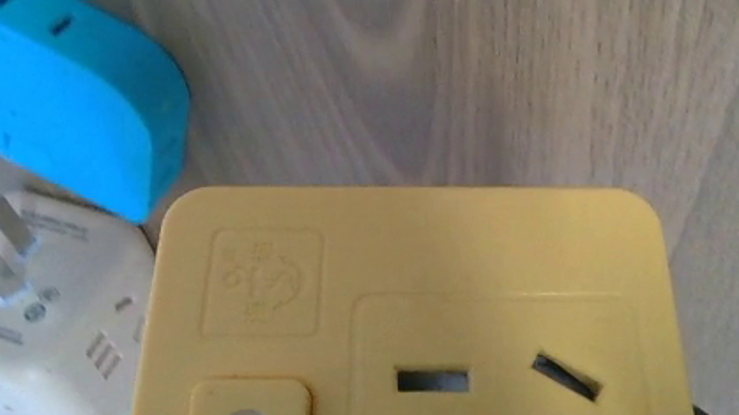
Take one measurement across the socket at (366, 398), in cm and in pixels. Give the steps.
Actual size ≈ 5.7 cm
Endpoints: (137, 398), (688, 398)
Size in pixels = 688 - 137 = 551 px
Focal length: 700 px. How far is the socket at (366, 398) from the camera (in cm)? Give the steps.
Distance = focal length · actual size / size in pixels = 700 · 5.7 / 551 = 7.2 cm
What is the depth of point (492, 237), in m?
0.079
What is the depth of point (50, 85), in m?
0.145
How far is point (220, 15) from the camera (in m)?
0.137
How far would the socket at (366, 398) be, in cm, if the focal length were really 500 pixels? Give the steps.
Distance = focal length · actual size / size in pixels = 500 · 5.7 / 551 = 5.2 cm
